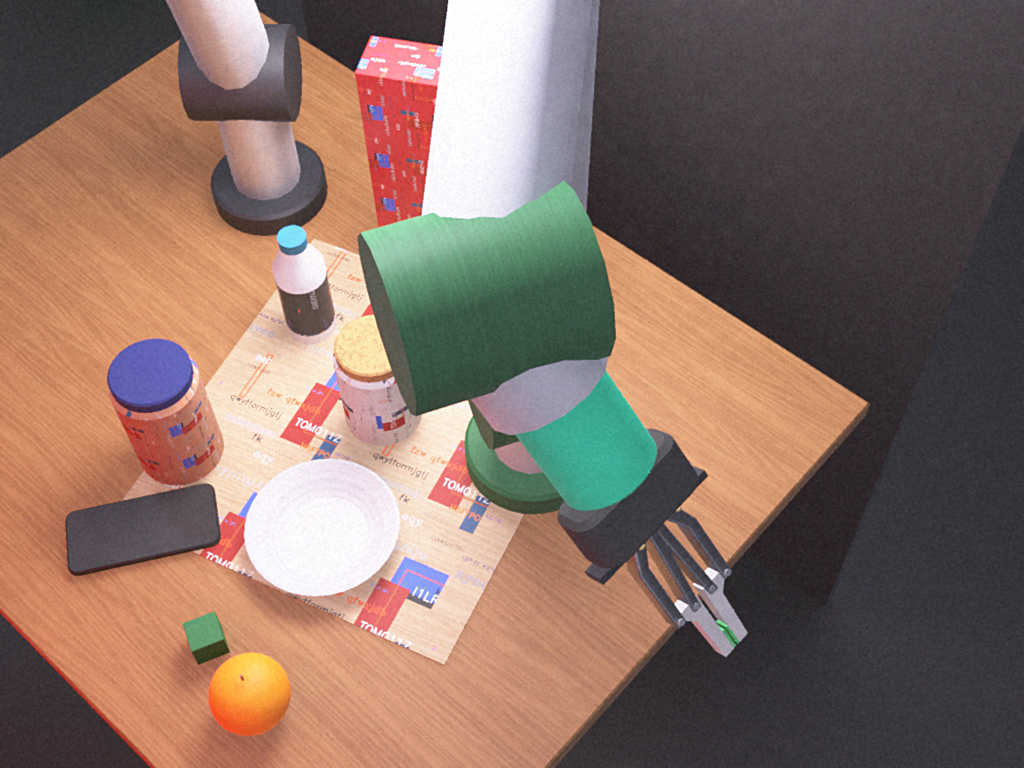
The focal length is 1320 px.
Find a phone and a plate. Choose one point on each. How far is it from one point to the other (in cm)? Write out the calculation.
Phone: at (142, 529), depth ~ 133.3 cm
Plate: at (322, 527), depth ~ 133.6 cm
Difference in the image plane ~ 18.2 cm
Depth difference = 133.6 - 133.3 = 0.3 cm
Distance = sqrt(difference in the image plane**2 + depth difference**2) = sqrt(18.2**2 + 0.3**2) = 18.2 cm
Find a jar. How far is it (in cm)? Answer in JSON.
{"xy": [370, 386], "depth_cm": 130.1}
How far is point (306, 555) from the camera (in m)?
1.32
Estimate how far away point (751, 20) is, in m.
1.33
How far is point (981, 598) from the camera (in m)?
2.01
